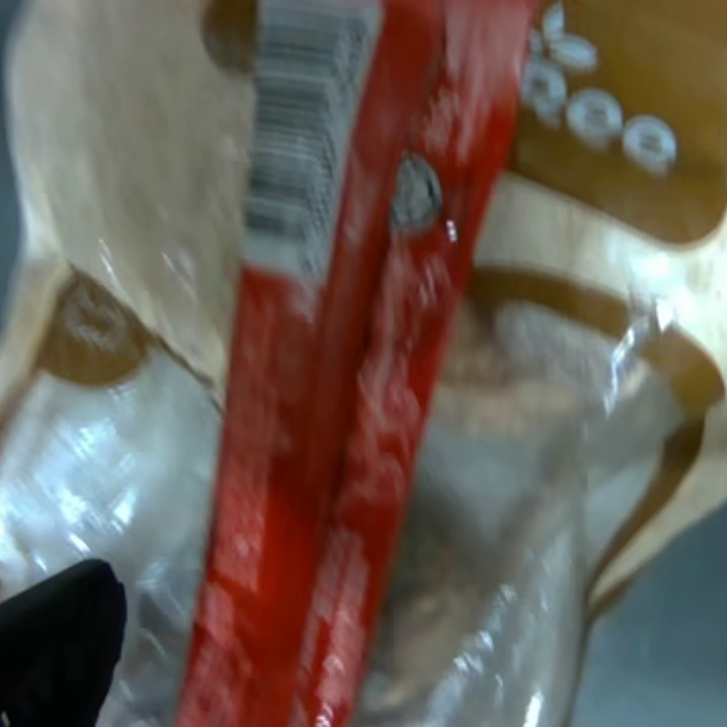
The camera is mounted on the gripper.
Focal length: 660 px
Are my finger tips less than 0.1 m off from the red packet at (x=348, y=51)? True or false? True
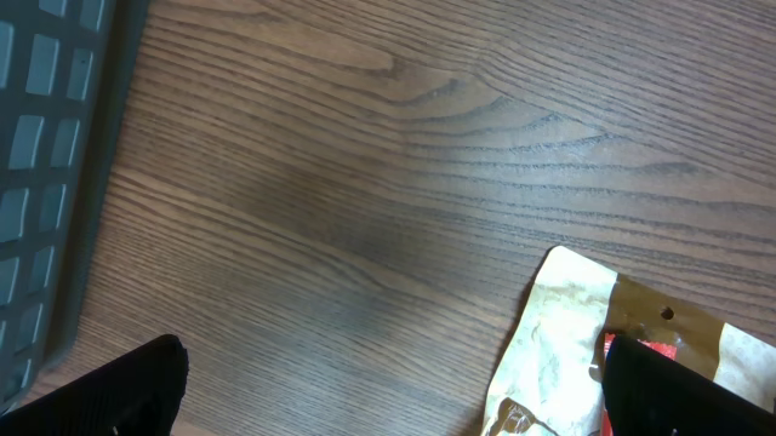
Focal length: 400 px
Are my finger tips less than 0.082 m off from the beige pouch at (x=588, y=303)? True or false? False
